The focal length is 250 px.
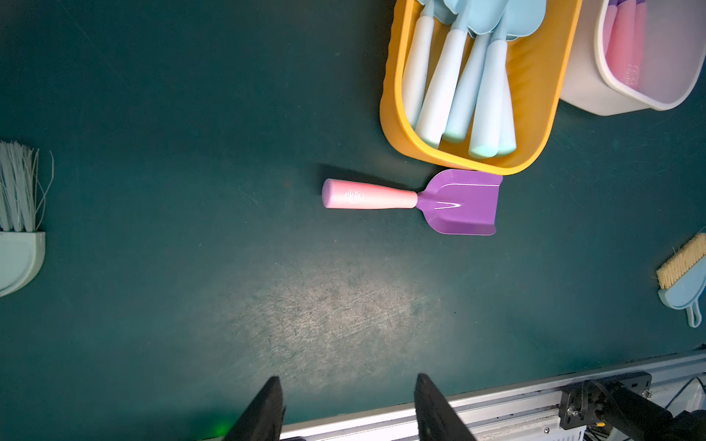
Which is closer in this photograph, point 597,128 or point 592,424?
point 597,128

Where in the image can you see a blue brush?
[684,283]

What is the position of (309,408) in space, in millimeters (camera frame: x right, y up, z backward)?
(-47, -195, -292)

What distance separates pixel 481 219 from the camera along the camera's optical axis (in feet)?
0.95

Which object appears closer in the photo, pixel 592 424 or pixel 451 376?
pixel 451 376

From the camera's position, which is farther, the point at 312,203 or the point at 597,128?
the point at 597,128

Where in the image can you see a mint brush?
[20,247]

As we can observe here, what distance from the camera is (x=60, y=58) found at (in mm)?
189

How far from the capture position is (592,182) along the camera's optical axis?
1.145 ft

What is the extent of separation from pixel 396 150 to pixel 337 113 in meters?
0.07

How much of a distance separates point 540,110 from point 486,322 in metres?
0.25

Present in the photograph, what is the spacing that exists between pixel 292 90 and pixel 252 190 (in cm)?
9.6

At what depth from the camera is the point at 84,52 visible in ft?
0.63

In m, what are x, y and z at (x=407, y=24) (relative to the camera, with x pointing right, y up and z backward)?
(0.044, 0.149, -0.189)

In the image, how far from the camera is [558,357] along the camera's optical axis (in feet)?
1.28

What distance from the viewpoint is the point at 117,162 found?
0.682ft

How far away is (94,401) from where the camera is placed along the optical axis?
233 mm

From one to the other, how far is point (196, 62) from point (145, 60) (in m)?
0.04

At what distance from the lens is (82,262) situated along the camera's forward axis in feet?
0.70
